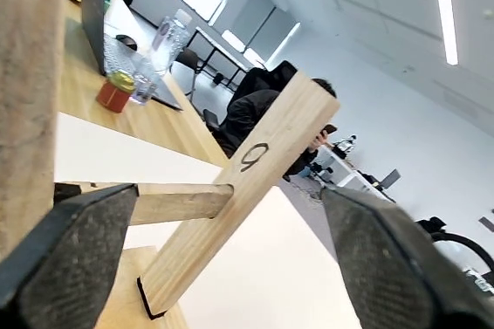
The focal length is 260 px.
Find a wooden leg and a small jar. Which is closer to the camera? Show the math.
Wooden leg: at (281, 133), depth ≈ 17.5 cm
Small jar: at (114, 93), depth ≈ 49.0 cm
Compare the depths: 17.5 < 49.0
Answer: wooden leg
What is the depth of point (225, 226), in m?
0.19
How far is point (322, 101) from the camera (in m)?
0.16
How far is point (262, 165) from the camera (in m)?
0.18
